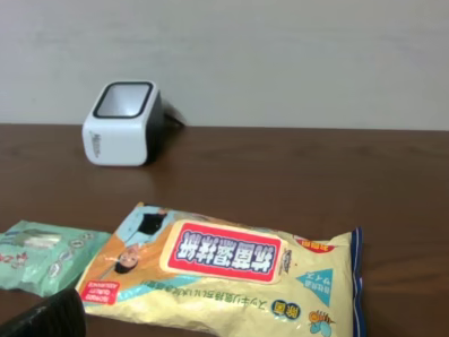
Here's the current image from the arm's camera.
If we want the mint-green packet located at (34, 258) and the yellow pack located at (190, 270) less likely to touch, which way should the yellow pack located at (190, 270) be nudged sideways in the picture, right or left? right
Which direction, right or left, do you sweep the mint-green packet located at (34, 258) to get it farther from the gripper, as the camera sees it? left
